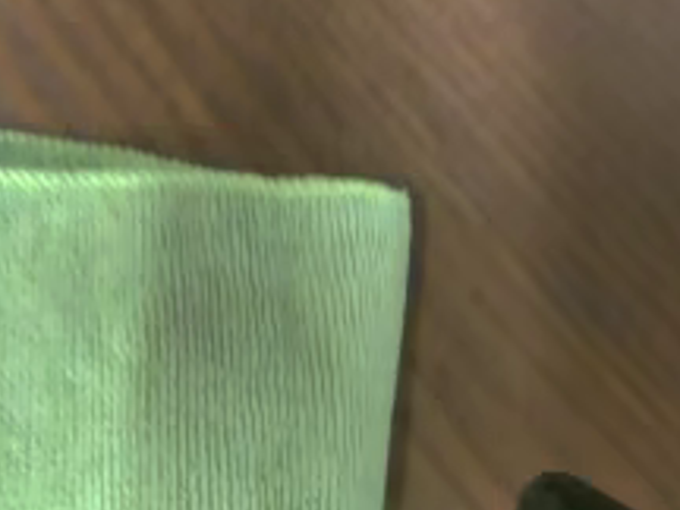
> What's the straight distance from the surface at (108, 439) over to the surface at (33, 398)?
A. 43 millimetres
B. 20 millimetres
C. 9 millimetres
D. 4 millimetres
B
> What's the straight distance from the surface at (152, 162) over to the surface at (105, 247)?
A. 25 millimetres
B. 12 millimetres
A
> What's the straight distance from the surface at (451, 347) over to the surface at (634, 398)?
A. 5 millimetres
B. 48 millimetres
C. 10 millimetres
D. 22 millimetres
B
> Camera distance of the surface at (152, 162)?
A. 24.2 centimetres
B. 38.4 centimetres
A
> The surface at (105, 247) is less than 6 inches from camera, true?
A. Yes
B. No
B
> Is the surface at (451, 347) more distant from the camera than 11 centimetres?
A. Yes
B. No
A
